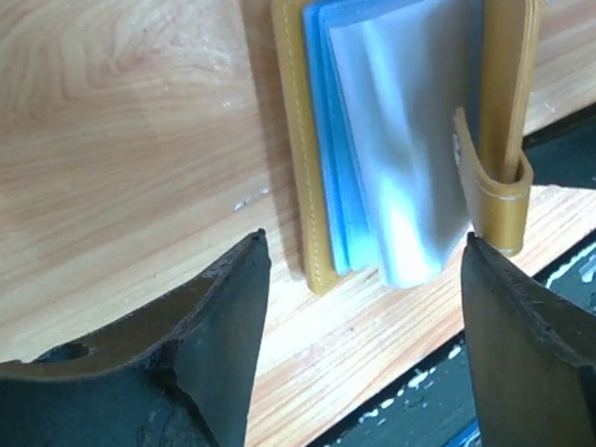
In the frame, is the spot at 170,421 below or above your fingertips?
below
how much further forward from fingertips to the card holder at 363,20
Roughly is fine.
0.04 meters
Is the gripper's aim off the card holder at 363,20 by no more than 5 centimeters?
yes
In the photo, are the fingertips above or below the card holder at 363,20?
below
